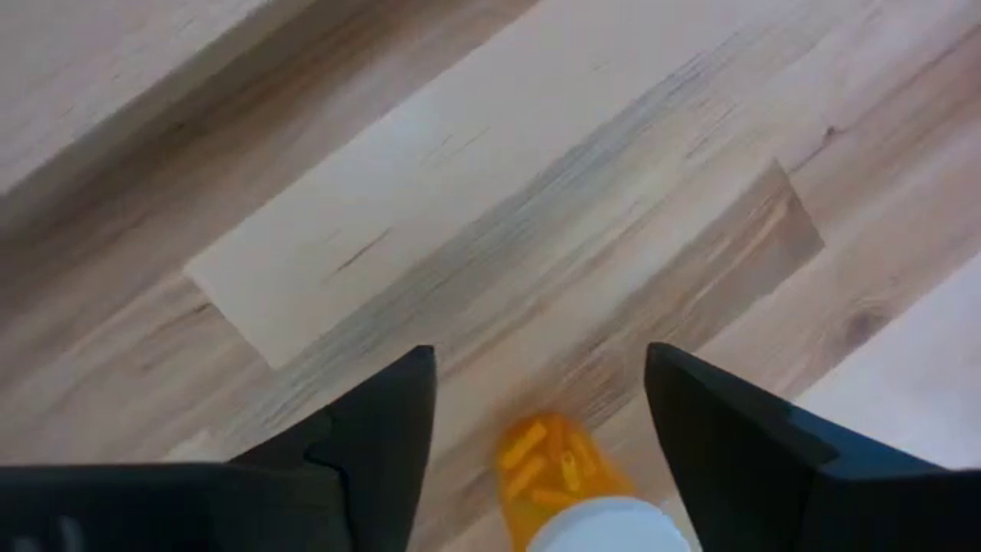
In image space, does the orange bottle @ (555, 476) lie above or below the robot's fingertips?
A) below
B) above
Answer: A
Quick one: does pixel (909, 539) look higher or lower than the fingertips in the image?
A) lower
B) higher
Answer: A
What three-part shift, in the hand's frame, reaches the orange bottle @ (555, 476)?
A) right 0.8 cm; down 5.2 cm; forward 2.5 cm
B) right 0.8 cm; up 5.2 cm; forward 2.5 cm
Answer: A
